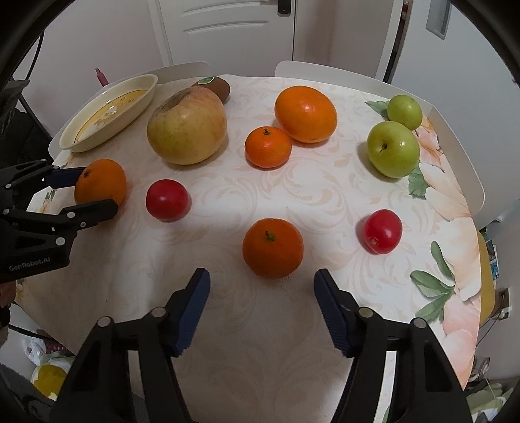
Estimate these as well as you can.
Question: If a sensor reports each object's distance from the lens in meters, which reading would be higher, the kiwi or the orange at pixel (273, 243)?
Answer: the kiwi

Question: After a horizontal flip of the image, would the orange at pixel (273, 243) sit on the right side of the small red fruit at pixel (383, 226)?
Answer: yes

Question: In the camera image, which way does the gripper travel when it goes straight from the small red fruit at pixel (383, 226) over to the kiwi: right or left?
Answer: left

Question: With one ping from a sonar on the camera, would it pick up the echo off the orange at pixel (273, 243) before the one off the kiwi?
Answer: yes

